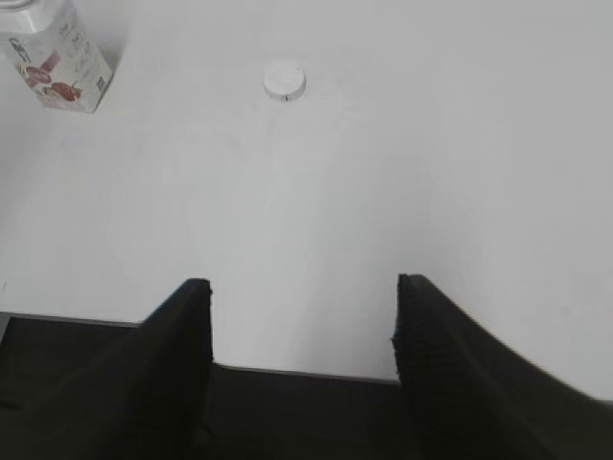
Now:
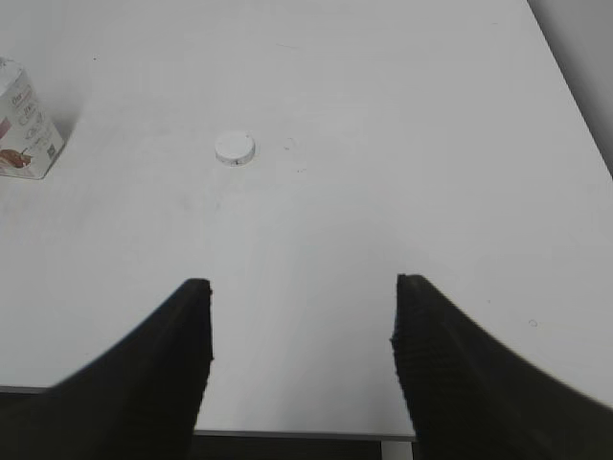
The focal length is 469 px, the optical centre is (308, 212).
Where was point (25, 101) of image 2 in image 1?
[72, 30]
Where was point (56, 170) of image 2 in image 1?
[107, 103]
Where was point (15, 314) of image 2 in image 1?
[76, 248]
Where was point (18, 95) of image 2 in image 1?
[65, 25]
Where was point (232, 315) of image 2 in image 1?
[281, 258]
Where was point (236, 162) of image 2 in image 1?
[285, 98]
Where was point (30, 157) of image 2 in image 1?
[80, 90]
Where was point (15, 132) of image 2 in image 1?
[65, 65]
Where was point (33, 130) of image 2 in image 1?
[81, 62]
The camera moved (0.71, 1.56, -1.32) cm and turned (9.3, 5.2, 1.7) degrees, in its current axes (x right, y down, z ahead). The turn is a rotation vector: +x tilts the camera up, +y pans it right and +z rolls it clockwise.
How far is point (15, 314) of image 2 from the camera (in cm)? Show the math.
Same point in image 1: (76, 248)
Lens distortion: small
With the camera's turn undone = (76, 248) rotated by (-9.3, -5.2, -1.7) degrees = (15, 338)
Parallax in y = 338 - 314 = 24 px
Pixels from centre = 338 - 212 = 126 px
Depth = (focal length × move down - pixels from centre × move ahead) / parallax = (469 × 1.56 - 126 × (-1.32)) / 24 = (731.64 - (-166.32)) / 24 = 897.96 / 24 = 37.4 cm
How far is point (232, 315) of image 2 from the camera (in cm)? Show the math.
Same point in image 1: (281, 258)
Lens distortion: small
With the camera's turn undone = (281, 258) rotated by (-9.3, -5.2, -1.7) degrees = (239, 339)
Parallax in y = 339 - 315 = 24 px
Pixels from centre = 339 - 212 = 127 px
Depth = (focal length × move down - pixels from centre × move ahead) / parallax = (469 × 1.56 - 127 × (-1.32)) / 24 = (731.64 - (-167.64)) / 24 = 899.28 / 24 = 37.5 cm
